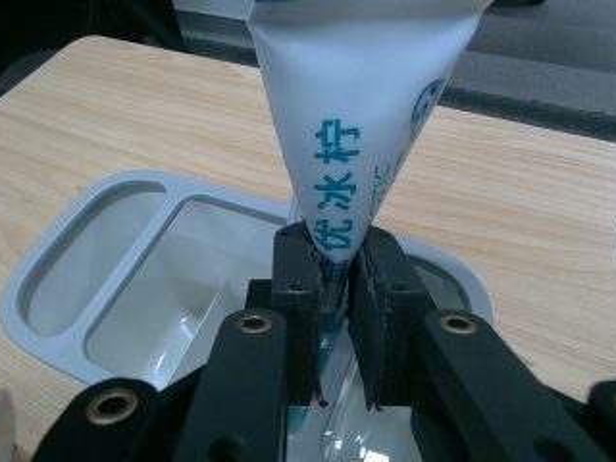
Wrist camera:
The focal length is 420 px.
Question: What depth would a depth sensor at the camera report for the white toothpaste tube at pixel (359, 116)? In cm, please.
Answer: The white toothpaste tube at pixel (359, 116) sits about 6.8 centimetres away.

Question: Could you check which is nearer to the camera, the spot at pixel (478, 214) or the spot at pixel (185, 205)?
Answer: Should be the spot at pixel (185, 205).

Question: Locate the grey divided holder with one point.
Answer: (68, 280)

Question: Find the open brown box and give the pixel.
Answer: I can't answer that: there isn't an open brown box in the photo.

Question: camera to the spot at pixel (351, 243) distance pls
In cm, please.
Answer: Maybe 8.9 centimetres.

